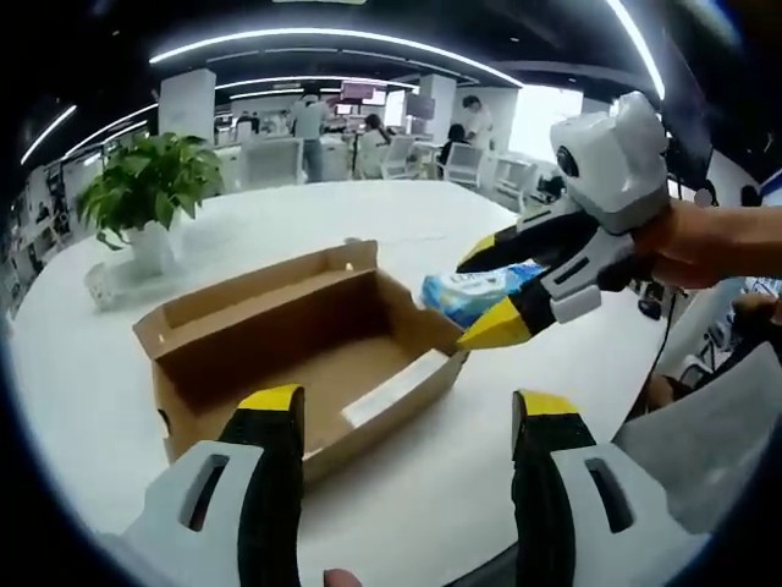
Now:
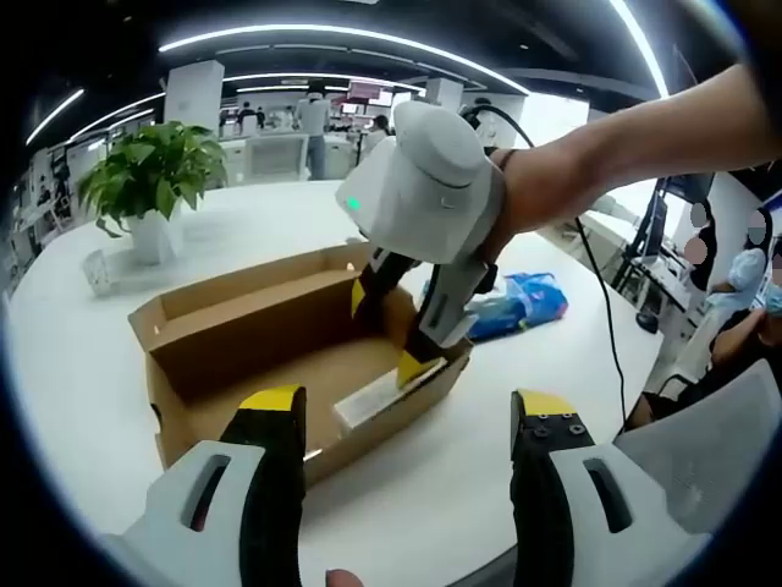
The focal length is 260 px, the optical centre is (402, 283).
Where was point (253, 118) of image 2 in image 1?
[247, 124]
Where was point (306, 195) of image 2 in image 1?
[303, 198]
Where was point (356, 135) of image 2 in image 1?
[351, 135]
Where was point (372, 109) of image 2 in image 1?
[366, 109]
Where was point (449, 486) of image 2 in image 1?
[454, 478]
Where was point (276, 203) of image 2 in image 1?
[275, 208]
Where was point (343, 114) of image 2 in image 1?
[338, 115]
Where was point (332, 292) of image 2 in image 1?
[334, 292]
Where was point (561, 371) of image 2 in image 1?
[563, 361]
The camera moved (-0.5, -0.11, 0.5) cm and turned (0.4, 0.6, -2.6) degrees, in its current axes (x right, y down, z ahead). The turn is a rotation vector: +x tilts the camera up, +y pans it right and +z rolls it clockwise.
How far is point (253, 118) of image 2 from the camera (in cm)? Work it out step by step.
Match in image 1: (247, 124)
Lens distortion: too large to triangulate
Estimated depth ≈ 381.5 cm
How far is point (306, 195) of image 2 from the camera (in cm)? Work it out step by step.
Match in image 1: (303, 198)
Lens distortion: too large to triangulate
Estimated depth ≈ 81.6 cm
